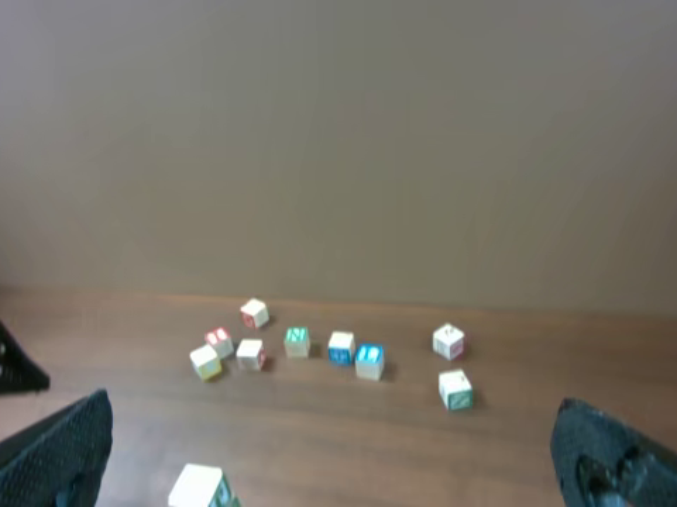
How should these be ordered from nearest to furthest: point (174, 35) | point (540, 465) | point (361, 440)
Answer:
1. point (540, 465)
2. point (361, 440)
3. point (174, 35)

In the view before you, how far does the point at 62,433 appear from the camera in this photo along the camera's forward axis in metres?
0.077

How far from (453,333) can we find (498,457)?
17.1 centimetres

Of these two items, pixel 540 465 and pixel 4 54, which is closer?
pixel 540 465

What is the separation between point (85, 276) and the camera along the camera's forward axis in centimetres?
86.9

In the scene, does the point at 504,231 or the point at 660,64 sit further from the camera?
the point at 504,231

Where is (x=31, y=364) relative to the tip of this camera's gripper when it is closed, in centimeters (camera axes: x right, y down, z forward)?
(-27.4, 6.5, 30.9)

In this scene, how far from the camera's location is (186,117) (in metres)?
0.647

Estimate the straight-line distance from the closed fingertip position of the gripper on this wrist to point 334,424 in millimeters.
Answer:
476

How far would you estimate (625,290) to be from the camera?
2.081 feet

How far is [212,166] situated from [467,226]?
0.381 m

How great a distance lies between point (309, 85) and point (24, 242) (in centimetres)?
65.6

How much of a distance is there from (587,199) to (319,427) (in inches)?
17.23

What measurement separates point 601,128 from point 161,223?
2.133ft

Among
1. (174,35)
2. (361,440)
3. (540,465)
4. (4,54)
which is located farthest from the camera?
(4,54)

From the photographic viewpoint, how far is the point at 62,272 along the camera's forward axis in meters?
0.879

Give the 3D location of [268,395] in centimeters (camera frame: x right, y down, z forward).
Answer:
(-9.0, 18.3, 59.1)

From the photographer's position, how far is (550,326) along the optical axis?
2.125ft

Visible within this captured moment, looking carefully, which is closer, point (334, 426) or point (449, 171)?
point (334, 426)

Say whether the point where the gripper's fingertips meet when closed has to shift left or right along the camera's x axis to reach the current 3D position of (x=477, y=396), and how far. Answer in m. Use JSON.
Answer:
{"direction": "right", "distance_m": 0.169}

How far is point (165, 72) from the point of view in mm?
619

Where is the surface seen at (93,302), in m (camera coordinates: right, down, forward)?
(-0.454, 0.090, 0.840)

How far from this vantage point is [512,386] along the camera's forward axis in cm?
56.0

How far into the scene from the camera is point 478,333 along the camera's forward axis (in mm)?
651

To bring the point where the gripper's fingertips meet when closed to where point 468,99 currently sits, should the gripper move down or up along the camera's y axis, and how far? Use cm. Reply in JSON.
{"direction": "up", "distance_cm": 22.1}

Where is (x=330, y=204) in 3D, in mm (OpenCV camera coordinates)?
(-11, -71, 669)

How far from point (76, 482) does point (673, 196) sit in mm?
667
